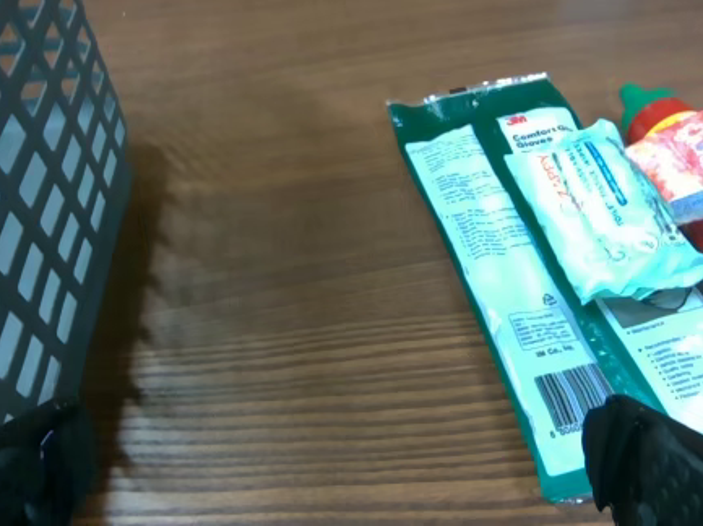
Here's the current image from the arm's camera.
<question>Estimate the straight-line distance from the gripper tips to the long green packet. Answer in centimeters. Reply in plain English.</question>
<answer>Distance from the fingertips to the long green packet: 25.2 centimetres.</answer>
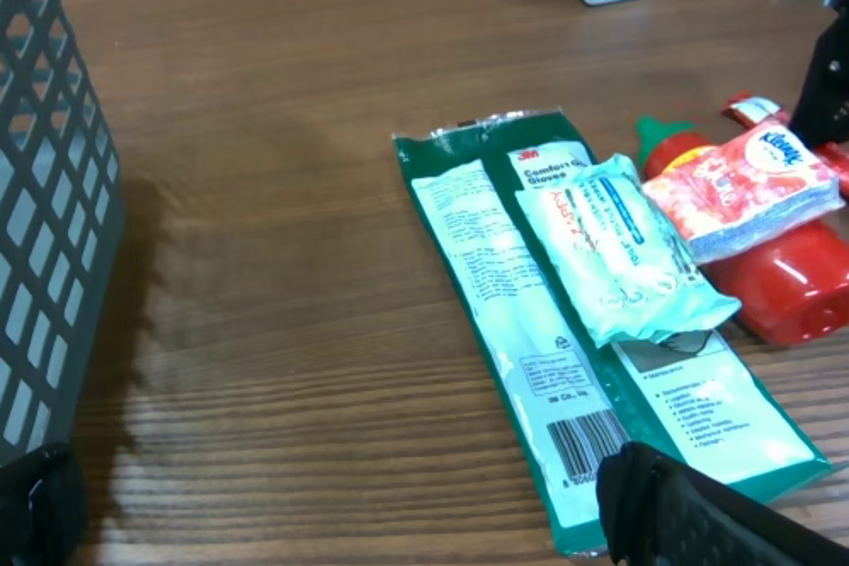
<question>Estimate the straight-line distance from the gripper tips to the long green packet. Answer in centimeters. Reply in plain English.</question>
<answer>Distance from the fingertips to the long green packet: 25.2 centimetres.</answer>
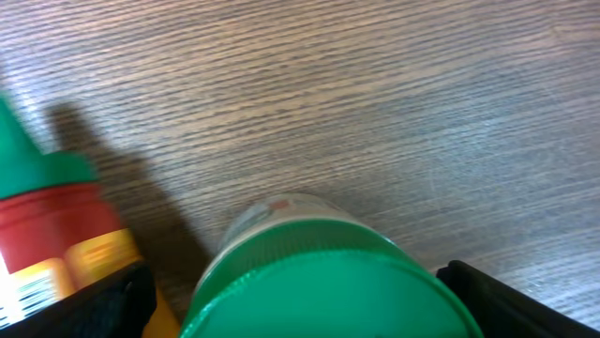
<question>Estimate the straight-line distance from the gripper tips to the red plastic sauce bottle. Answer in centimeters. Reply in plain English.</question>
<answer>Distance from the fingertips to the red plastic sauce bottle: 7.7 centimetres.</answer>
